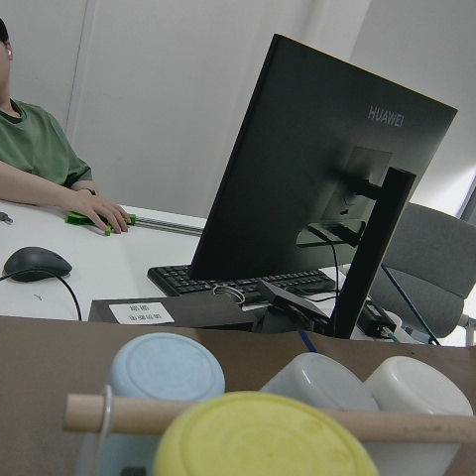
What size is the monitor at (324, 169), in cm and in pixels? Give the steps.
Real size ≈ 31.2 cm
Endpoints: (282, 273), (365, 71)
Size in the image = sqrt((365 - 282)^2 + (273 - 71)^2) = 218 px
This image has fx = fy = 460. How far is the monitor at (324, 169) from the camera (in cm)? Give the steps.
Distance from the camera = focal length * real size / size in the image = 460 * 31.2 / 218 = 65.8 cm
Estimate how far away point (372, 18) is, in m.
1.735
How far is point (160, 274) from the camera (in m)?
0.854
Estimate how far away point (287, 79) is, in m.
0.519
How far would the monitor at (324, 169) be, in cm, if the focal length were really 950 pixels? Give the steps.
Distance from the camera = focal length * real size / size in the image = 950 * 31.2 / 218 = 136.0 cm
